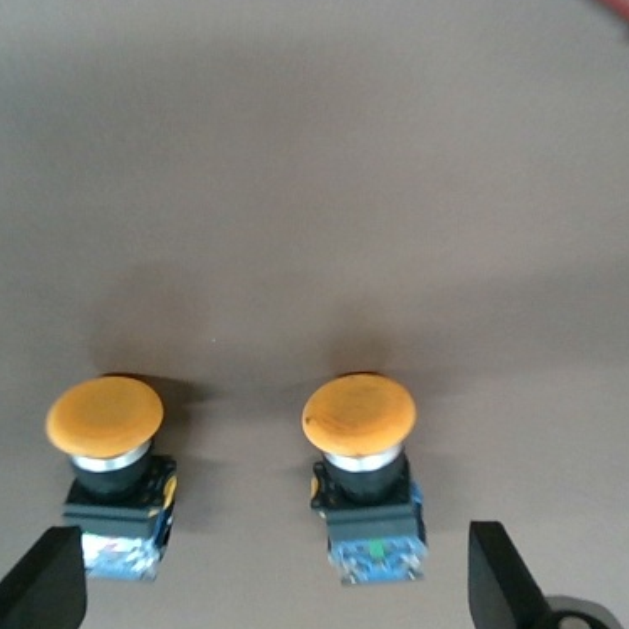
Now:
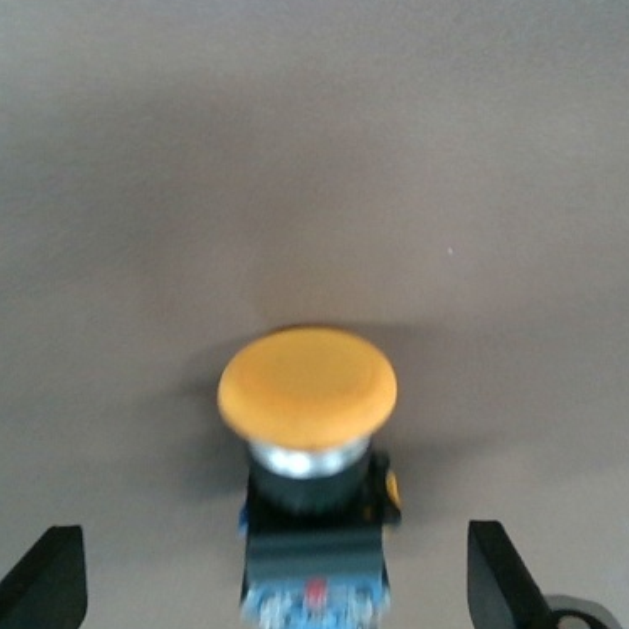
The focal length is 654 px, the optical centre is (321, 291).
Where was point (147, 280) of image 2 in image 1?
[22, 334]
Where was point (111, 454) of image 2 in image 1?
[1, 435]
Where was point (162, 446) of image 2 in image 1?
[34, 434]
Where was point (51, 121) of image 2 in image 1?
out of view
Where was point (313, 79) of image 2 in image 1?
[118, 233]
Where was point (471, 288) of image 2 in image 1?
[227, 362]
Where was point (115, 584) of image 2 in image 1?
[4, 518]
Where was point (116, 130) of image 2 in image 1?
[2, 249]
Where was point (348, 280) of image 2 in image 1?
[148, 348]
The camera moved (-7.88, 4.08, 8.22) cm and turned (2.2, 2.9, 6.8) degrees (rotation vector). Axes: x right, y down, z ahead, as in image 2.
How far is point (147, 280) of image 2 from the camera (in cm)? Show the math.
In image 1: (22, 334)
Lens distortion: small
Corrected for the turn = (22, 334) rotated by (-2.2, -2.9, -6.8) degrees = (-11, 399)
Parallax in x = -11 − 147 = -158 px
Pixels from centre = -11 − 321 = -332 px
Depth = (focal length × move right − pixels from centre × move ahead) ÷ parallax = (654 × (-7.88) − (-332) × 8.22) ÷ (-158) = (-5153.52 − (-2729.04)) ÷ (-158) = -2424.48 ÷ (-158) = 15.3 cm
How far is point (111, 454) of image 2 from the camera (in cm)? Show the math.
In image 1: (1, 435)
Lens distortion: small
Corrected for the turn = (1, 435) rotated by (-2.2, -2.9, -6.8) degrees = (-23, 506)
Parallax in x = -23 − 111 = -134 px
Pixels from centre = -23 − 321 = -344 px
Depth = (focal length × move right − pixels from centre × move ahead) ÷ parallax = (654 × (-7.88) − (-344) × 8.22) ÷ (-134) = (-5153.52 − (-2827.68)) ÷ (-134) = -2325.84 ÷ (-134) = 17.4 cm
